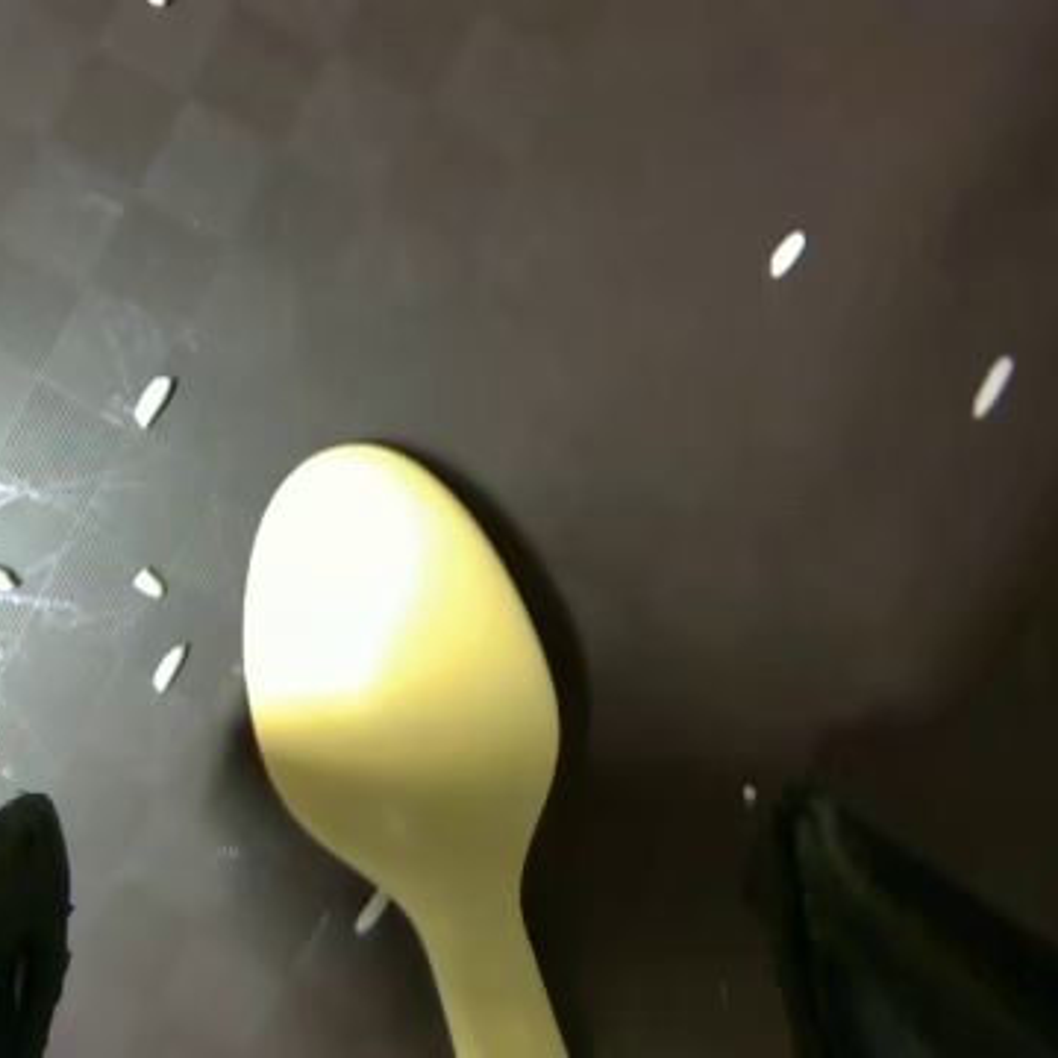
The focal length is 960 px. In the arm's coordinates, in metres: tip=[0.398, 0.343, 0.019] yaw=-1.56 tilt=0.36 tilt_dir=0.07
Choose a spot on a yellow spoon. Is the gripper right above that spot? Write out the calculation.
Yellow spoon: pixel (401, 695)
Spot straight below the gripper: (398, 812)
Offset right in the picture ≈ 0.000 m
Offset up in the picture ≈ 0.014 m
Picture right, in the arm's axes = (cos(yaw), sin(yaw)) = (cos(-1.56), sin(-1.56)) = (0.011, -1.000)
Picture up, in the arm's axes = (-sin(yaw), cos(yaw)) = (1.000, 0.011)
Move = offset right × picture right + offset up × picture up = 0.000 × (0.011, -1.000) + 0.014 × (1.000, 0.011) = (0.014, 0.000) m
New position = tip + move = (0.398, 0.343) + (0.014, 0.000) = (0.412, 0.343) m
Distance to move = √(0.014² + 0.000²) = 0.014 m
Lined up (within 0.02 m)? 0.014 < 0.02, so yes
